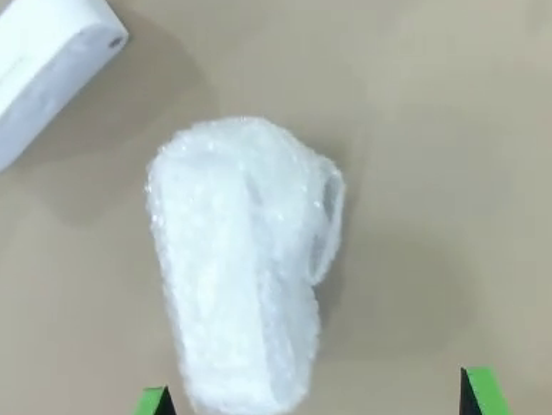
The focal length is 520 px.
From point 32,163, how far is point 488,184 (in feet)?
1.00

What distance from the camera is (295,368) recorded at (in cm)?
26.4

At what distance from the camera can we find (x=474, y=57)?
0.968 feet

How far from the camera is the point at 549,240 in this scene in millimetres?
301

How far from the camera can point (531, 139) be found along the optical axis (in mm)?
296

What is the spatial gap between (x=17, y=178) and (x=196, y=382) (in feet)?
0.66

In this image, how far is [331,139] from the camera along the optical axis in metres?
0.31

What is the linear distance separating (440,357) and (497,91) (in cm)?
17.5

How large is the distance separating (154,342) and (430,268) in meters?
0.19

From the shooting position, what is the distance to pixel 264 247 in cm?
24.1

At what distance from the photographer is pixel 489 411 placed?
10.8 cm

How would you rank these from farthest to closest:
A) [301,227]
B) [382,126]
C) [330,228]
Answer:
1. [382,126]
2. [330,228]
3. [301,227]

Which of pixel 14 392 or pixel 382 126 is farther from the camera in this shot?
pixel 14 392

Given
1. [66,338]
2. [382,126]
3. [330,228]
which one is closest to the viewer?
[330,228]

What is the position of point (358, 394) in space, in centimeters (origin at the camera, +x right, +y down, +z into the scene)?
(5.5, 12.5, 32.8)

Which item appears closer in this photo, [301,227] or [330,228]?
[301,227]

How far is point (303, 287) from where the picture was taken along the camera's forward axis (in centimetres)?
26.8

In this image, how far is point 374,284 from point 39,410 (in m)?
0.28

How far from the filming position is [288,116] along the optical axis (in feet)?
1.03

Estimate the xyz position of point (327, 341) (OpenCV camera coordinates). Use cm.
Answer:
(3.3, 8.7, 32.6)

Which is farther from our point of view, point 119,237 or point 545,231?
point 119,237

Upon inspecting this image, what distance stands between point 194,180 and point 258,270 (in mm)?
52

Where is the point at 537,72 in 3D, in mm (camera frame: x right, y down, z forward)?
(162, -88, 291)
